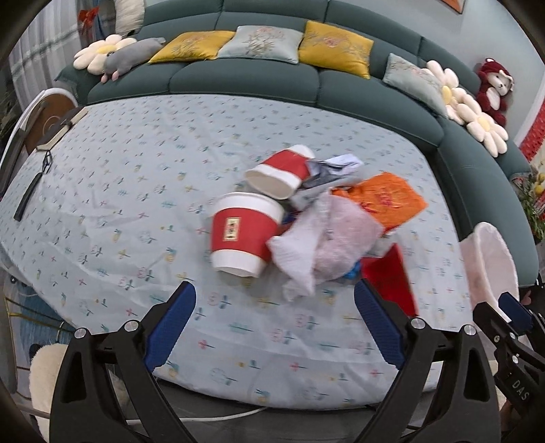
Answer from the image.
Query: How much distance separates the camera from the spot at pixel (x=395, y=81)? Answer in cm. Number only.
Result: 79.8
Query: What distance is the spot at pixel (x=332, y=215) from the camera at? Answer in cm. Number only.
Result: 22.4
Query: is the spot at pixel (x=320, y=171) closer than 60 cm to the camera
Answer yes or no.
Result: Yes
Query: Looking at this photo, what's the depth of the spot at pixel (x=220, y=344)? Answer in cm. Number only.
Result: 18.3
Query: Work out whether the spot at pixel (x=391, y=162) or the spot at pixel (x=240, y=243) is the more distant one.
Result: spot at pixel (x=391, y=162)
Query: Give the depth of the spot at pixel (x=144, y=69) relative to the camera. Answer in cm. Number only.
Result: 75.7
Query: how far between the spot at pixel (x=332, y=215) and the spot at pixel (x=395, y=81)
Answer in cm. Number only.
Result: 111.6
